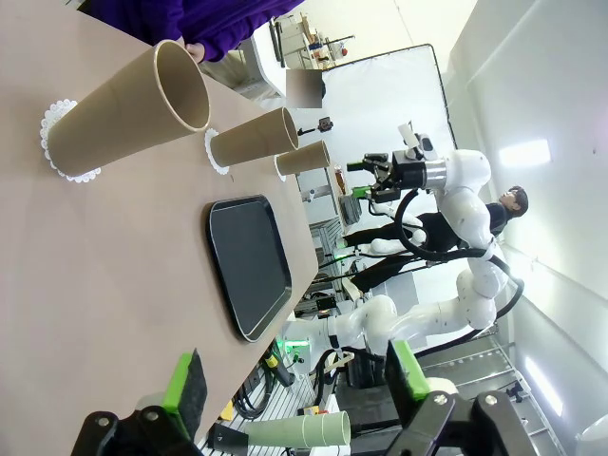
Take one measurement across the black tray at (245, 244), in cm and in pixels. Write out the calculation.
Physical span ~ 26.2 cm
Opposite edges: (232, 199), (268, 324)
Span in pixels = sqrt((268 - 232)**2 + (324 - 199)**2) = 130 px
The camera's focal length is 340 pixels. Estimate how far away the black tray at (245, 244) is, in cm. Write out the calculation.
Depth = focal length * physical span / span in pixels = 340 * 26.2 / 130 = 68.5 cm
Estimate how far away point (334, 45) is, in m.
3.713
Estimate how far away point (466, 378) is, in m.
3.413
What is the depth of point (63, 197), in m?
0.282
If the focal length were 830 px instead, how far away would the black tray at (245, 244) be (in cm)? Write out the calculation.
Depth = focal length * physical span / span in pixels = 830 * 26.2 / 130 = 167.3 cm
